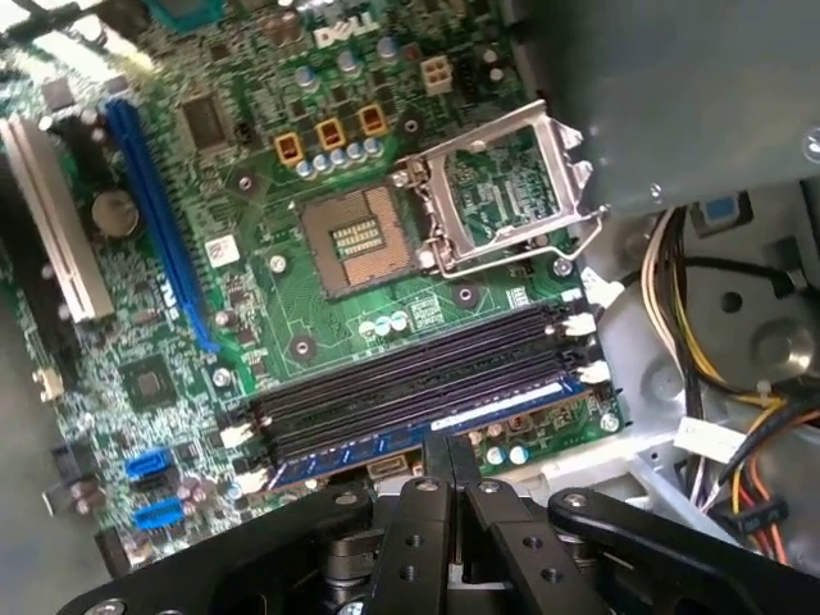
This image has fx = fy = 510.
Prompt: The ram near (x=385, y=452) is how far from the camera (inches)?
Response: I'd say 7.7 in.

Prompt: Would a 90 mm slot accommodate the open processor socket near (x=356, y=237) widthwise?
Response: yes

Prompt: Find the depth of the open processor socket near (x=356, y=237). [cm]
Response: Estimated at 21.8 cm.

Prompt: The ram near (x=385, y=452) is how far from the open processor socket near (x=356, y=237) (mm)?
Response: Estimated: 90 mm.

